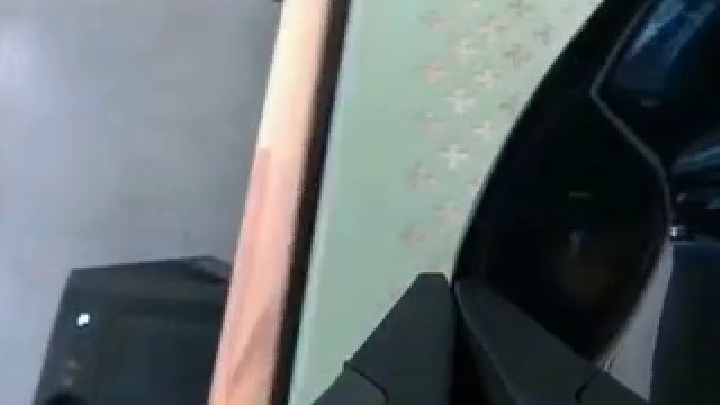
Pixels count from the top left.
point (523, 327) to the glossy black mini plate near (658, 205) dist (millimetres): 48
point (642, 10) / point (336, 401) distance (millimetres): 80
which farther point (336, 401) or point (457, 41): point (457, 41)
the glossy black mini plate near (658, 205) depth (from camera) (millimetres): 119
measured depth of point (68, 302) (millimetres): 706
